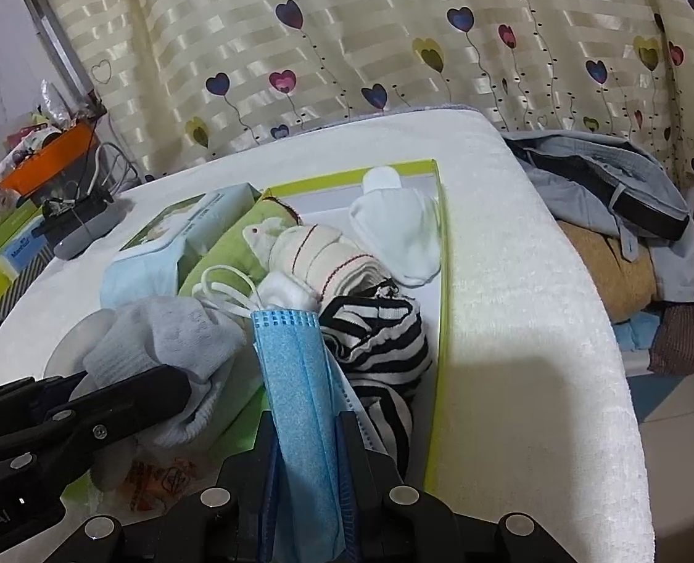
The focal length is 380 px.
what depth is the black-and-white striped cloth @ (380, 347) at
Approx. 153mm.
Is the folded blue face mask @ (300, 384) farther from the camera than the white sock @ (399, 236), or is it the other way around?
The white sock.
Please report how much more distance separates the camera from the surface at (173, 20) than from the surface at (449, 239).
Approx. 277mm.
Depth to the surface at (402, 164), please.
Approx. 298mm.
